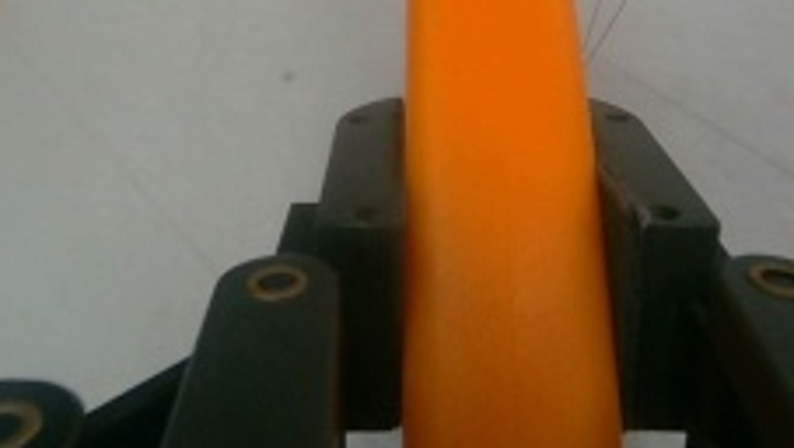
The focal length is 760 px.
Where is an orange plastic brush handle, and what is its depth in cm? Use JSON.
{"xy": [512, 372], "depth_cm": 7.5}
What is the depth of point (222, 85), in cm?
19.5
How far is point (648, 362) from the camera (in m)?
0.077
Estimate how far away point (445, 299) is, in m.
0.079
